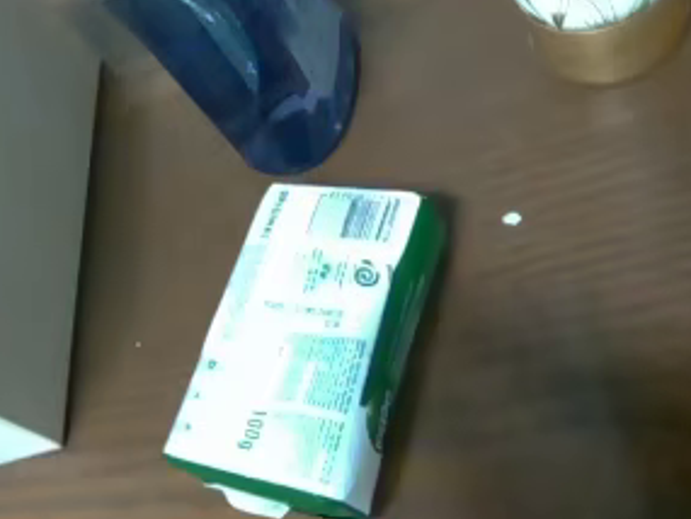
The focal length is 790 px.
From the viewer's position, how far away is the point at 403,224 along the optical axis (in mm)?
214

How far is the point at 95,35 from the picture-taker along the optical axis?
37.9 cm

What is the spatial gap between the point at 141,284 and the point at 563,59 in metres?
0.162

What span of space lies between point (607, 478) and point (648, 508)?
1.1 centimetres

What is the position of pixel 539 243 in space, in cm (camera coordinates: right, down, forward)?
(5.5, -0.5, 22.6)

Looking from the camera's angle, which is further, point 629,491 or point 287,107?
point 287,107

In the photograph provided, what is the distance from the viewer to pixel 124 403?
260mm

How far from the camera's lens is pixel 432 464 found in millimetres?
208

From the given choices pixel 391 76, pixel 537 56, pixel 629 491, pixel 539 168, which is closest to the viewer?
pixel 629 491

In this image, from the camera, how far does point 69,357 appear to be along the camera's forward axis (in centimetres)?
28.0

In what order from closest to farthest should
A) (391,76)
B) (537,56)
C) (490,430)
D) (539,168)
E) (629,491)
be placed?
(629,491) < (490,430) < (539,168) < (537,56) < (391,76)

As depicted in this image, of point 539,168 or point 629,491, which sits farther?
point 539,168

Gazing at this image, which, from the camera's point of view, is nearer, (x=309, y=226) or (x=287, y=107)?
(x=309, y=226)

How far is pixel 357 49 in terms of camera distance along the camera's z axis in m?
0.294

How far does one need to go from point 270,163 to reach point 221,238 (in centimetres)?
3.2

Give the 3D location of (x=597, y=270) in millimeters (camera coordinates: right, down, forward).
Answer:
(68, 3, 215)

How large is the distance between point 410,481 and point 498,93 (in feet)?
0.418

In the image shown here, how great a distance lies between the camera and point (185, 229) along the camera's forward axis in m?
0.288

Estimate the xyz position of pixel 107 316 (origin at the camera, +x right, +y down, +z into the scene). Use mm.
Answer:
(-86, 21, 283)

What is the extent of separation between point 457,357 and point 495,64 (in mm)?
105

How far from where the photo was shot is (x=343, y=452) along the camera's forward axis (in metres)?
0.190

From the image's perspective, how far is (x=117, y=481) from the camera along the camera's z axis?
24.6cm

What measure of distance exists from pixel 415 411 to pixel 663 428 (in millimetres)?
63
